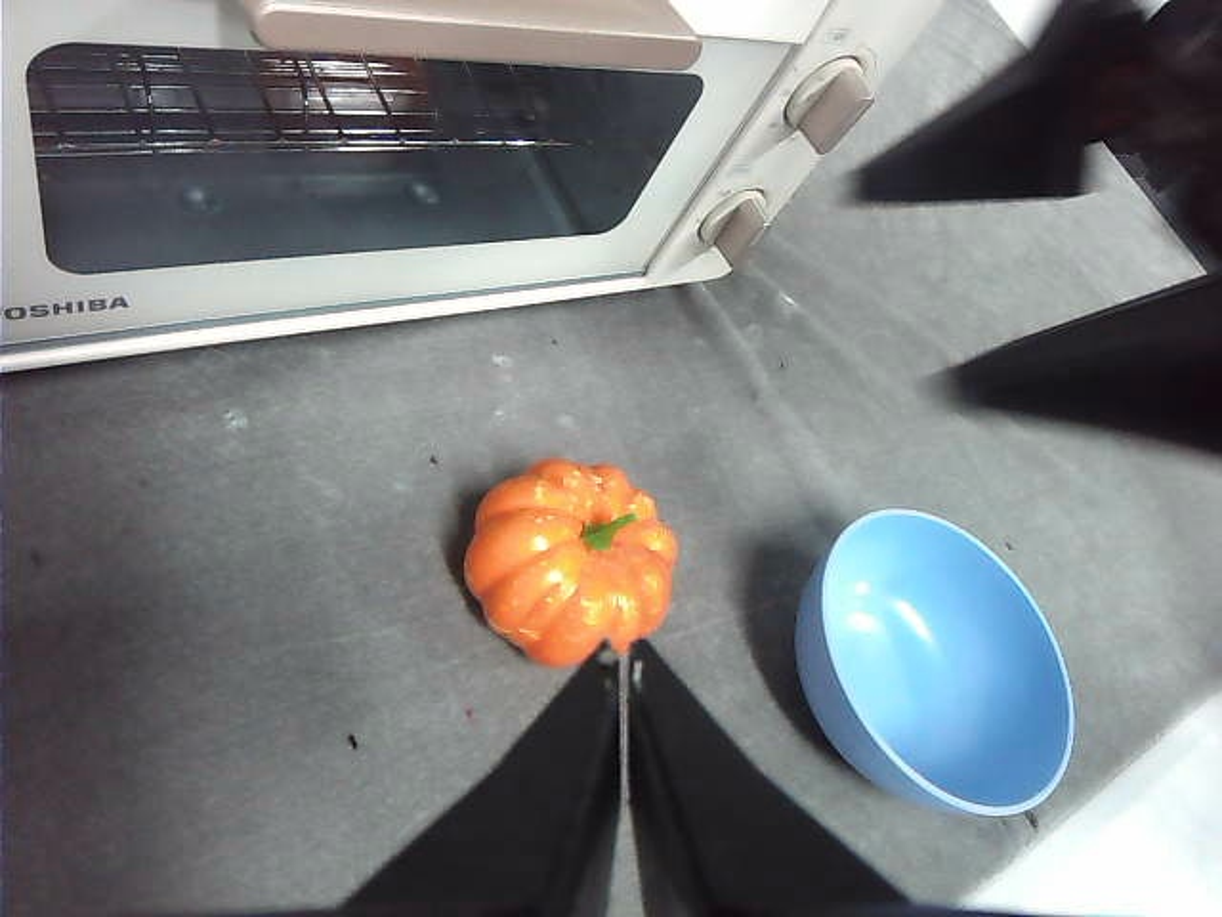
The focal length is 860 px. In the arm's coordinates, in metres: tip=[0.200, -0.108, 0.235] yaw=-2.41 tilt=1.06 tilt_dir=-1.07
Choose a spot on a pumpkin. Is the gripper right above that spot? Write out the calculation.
Pumpkin: at (569, 583)
Where the gripper would land: below the picture
Offset right in the picture ≈ 0.043 m
Offset up in the picture ≈ 0.106 m
Picture right, in the arm's axes = (cos(yaw), sin(yaw)) = (cos(-2.41), sin(-2.41)) = (-0.744, -0.668)
Picture up, in the arm's axes = (-sin(yaw), cos(yaw)) = (0.668, -0.744)
Move = offset right × picture right + offset up × picture up = 0.043 × (-0.744, -0.668) + 0.106 × (0.668, -0.744) = (0.039, -0.108) m
New position = tip + move = (0.200, -0.108) + (0.039, -0.108) = (0.239, -0.216) m
Length of the move = √(0.039² + (-0.108)²) = 0.115 m
Lined up (within 0.02 m)? 0.115 ≥ 0.02, so no
